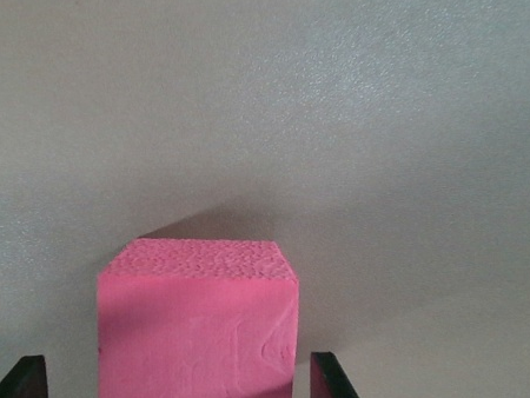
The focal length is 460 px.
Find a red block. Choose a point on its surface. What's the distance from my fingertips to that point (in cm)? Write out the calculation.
Where the fingertips would meet: pixel (178, 363), depth ~ 16.4 cm
Red block: pixel (199, 313), depth ~ 13.4 cm
Ahead = object depth - fingertip depth = 13.4 - 16.4 = -3.0 cm
Right of the fingertips ~ 0.8 cm
Down from the fingertips ~ -2.5 cm
Straight-line distance = sqrt(ahead**2 + right**2 + down**2) = sqrt((-3.0)**2 + 0.8**2 + (-2.5)**2) = 4.0 cm
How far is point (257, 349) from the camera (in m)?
0.135
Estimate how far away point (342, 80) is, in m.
0.185
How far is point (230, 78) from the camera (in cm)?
18.6
